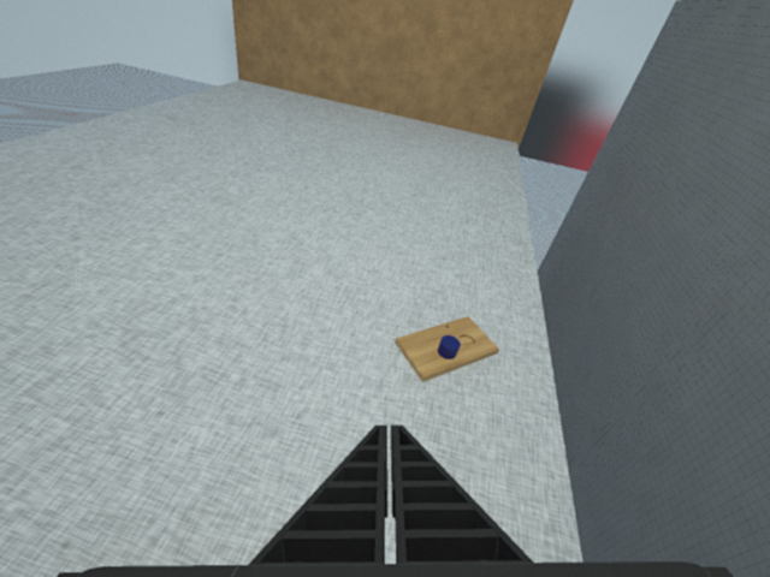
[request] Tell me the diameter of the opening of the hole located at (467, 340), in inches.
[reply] Around 1 inch
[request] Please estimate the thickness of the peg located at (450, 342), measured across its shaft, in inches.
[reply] Around 1 inch
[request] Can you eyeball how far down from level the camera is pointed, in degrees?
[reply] Around 39°
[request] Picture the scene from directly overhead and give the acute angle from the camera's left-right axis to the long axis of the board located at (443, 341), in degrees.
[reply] Around 29°
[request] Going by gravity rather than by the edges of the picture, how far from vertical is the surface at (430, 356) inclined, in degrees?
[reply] Around 90°
